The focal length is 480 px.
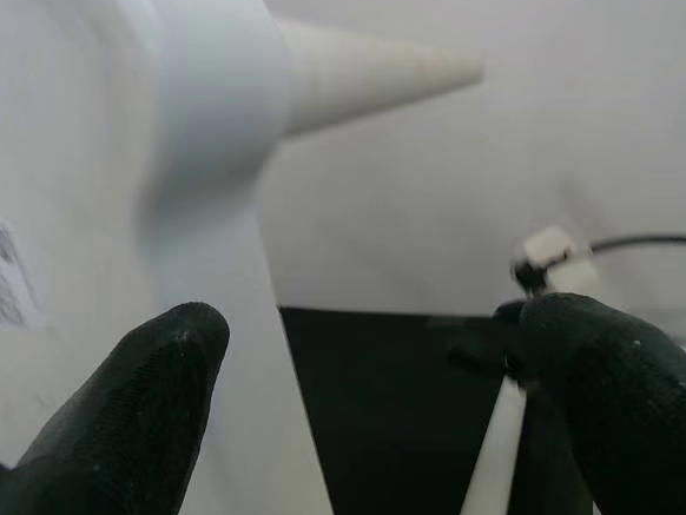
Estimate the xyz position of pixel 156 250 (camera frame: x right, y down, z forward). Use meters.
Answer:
(-0.045, -0.002, 0.115)

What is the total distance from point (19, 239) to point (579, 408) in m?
0.148

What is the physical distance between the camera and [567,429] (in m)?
0.081

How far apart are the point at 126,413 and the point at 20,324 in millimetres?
120

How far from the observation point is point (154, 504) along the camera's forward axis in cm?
6.4

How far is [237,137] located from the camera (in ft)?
0.387

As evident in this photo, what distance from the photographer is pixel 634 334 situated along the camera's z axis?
7.4 centimetres

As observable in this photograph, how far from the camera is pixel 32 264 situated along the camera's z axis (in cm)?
13.9

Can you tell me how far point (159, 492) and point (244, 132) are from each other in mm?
83

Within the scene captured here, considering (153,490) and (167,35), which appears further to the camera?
(167,35)

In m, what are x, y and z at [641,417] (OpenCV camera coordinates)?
(0.040, 0.022, 0.065)

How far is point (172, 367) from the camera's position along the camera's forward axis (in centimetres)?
7.6

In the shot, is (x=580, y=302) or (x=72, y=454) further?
(x=580, y=302)

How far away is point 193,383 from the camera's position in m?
0.080

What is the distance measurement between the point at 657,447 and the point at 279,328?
97mm

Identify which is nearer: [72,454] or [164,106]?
[72,454]

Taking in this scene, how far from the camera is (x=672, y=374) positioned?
65 mm

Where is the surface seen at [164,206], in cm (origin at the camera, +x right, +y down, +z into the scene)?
(-4.2, -1.2, 11.2)

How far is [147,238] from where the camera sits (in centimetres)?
11.4

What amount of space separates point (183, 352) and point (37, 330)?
10.2cm

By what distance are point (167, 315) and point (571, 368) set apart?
0.233ft
